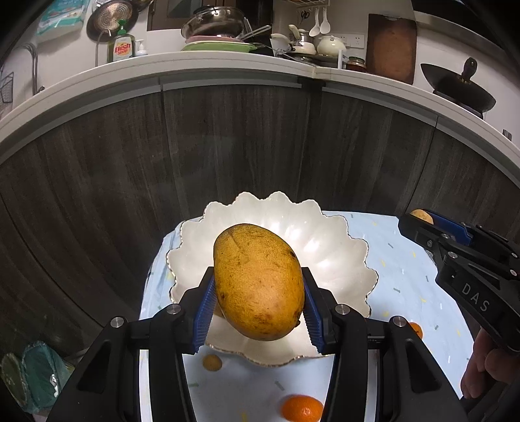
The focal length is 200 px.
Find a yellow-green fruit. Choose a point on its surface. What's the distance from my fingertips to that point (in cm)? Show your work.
Where the fingertips would meet: at (256, 272), depth ≈ 13.1 cm
Yellow-green fruit: at (259, 280), depth ≈ 8.8 cm
Forward = object depth - fingertip depth = 8.8 - 13.1 = -4.3 cm
Right of the fingertips ≈ 0.1 cm
Down from the fingertips ≈ -0.8 cm
Total distance = sqrt(forward^2 + right^2 + down^2) = sqrt((-4.3)^2 + 0.1^2 + (-0.8)^2) = 4.4 cm
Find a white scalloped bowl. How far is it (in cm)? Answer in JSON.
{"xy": [320, 241], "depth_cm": 33.5}
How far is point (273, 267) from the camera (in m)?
0.093
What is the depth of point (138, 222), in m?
0.391
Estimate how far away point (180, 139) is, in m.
0.362
